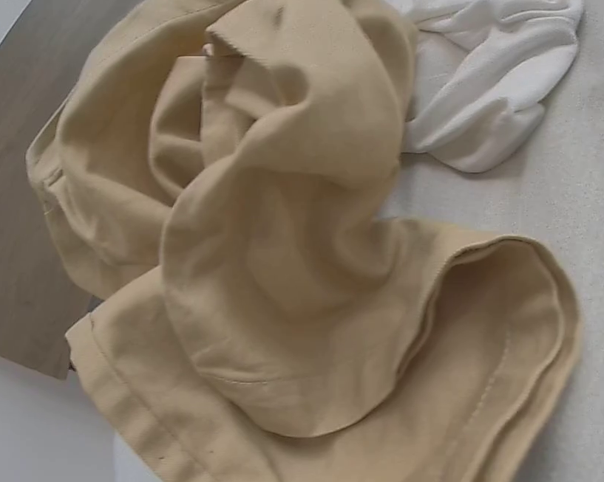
Of the surface at x=510, y=258 and the surface at x=143, y=297, the more distant from the viewpoint is the surface at x=143, y=297.
Of the surface at x=358, y=286 and the surface at x=463, y=175, the more distant from the viewpoint is the surface at x=463, y=175.
The depth of the surface at x=457, y=303 is 97 mm.
As the crow flies, the surface at x=143, y=297 to the surface at x=358, y=286 is 70 mm.
